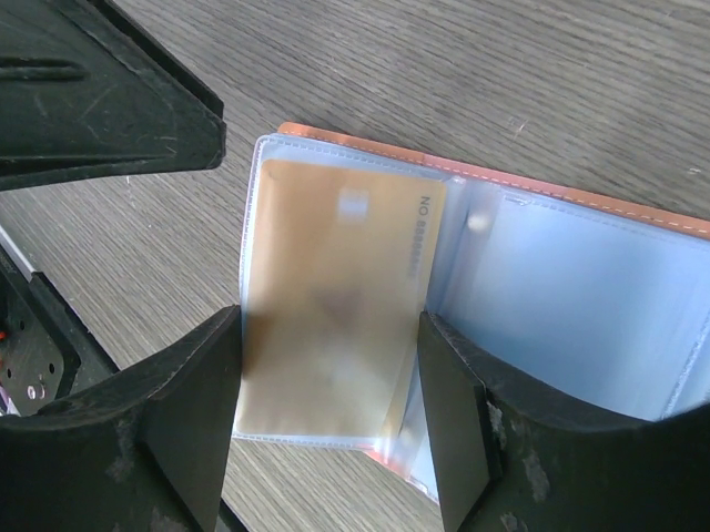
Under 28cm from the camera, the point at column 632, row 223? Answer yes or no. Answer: yes
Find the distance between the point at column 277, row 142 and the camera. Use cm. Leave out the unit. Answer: 13.4
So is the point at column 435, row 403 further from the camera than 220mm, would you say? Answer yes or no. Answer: no
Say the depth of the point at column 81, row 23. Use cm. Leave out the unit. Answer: 9.6
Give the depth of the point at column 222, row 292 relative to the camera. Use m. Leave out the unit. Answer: 0.206
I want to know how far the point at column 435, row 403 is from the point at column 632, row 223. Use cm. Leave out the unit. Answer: 6.7
